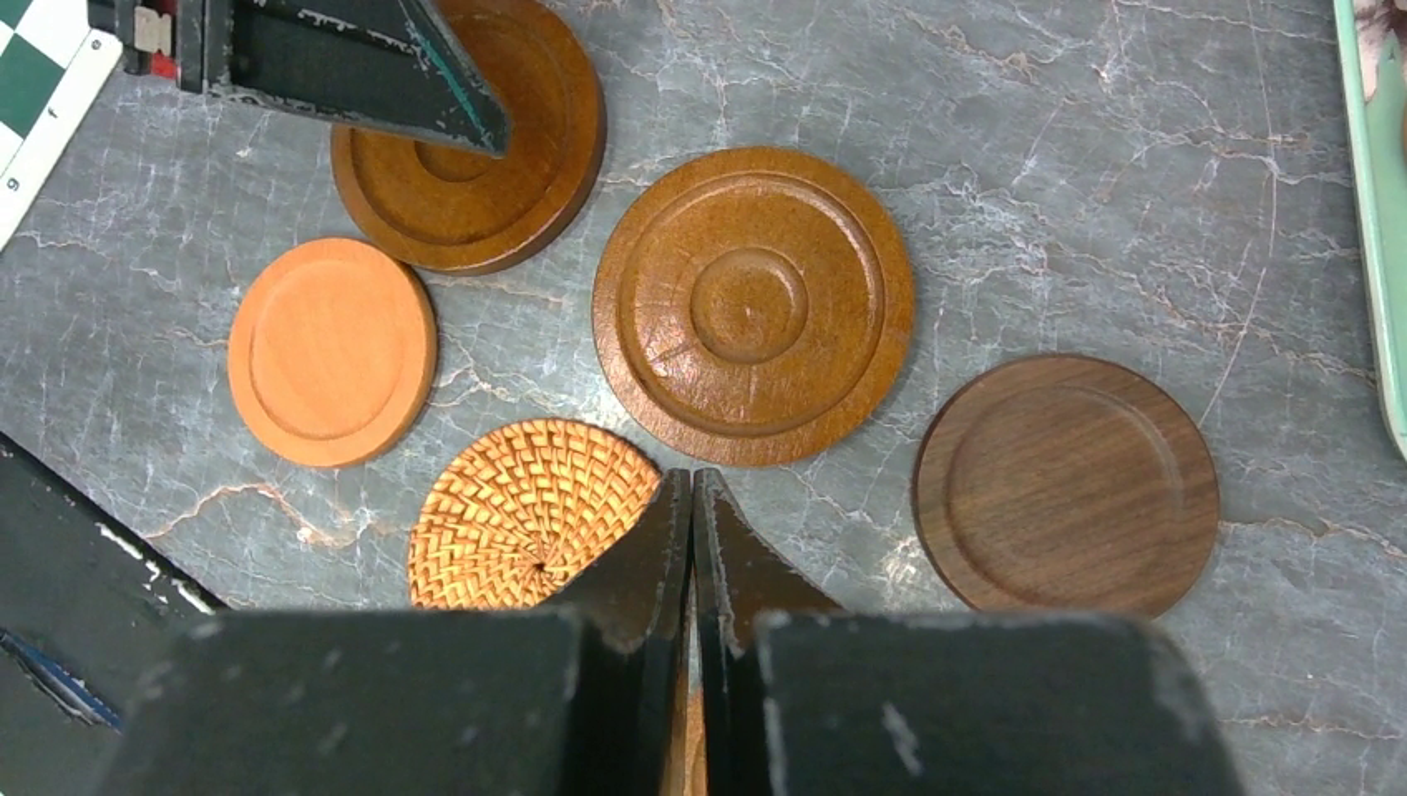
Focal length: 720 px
The real-world width of the brown coaster near (754, 281) is close to 10.9 centimetres.
As far as I can tell, the woven coaster near (545, 490) is 25.8 centimetres from the camera.
A straight line from the orange coaster near (334, 322) to the brown coaster near (754, 281) would be 16.4 centimetres long.
